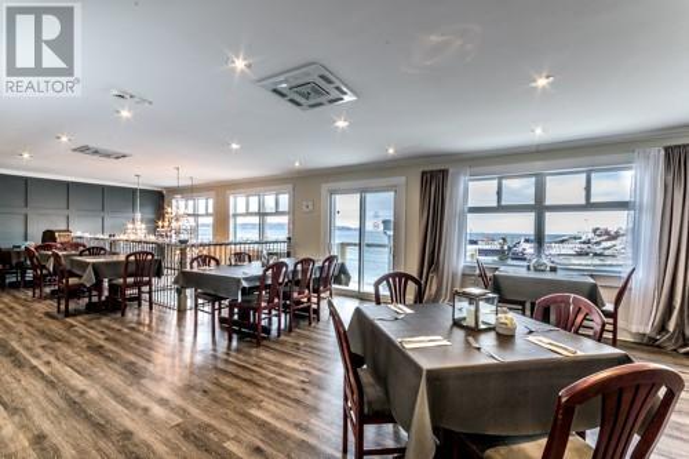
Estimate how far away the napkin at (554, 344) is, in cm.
168.1
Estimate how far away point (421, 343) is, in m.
1.726
